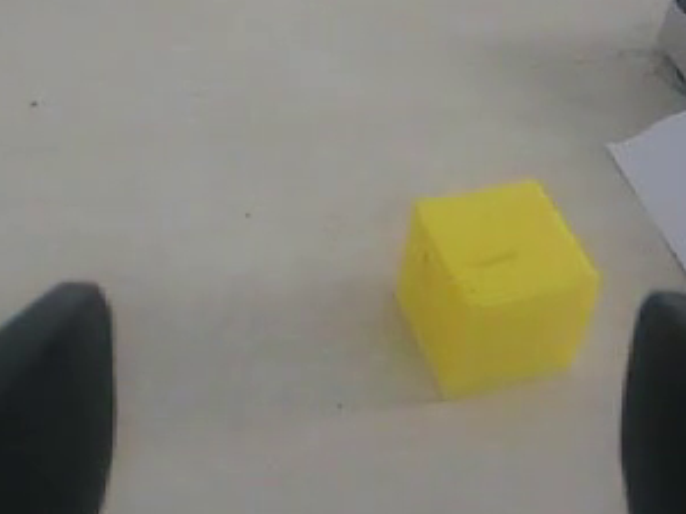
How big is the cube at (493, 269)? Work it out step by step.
Physical size ≈ 8.3 cm
Opposite edges: (473, 192), (522, 379)
Size in the image = sqrt((522 - 473)^2 + (379 - 192)^2) = 193 px
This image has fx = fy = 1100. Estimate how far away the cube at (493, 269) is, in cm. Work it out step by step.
Distance from the camera = focal length * physical size / size in the image = 1100 * 8.3 / 193 = 47.3 cm
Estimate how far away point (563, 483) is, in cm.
45.2
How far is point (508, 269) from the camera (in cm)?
44.9
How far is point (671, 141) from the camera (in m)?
0.601
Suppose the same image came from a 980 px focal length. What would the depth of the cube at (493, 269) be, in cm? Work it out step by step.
Distance from the camera = focal length * physical size / size in the image = 980 * 8.3 / 193 = 42.1 cm
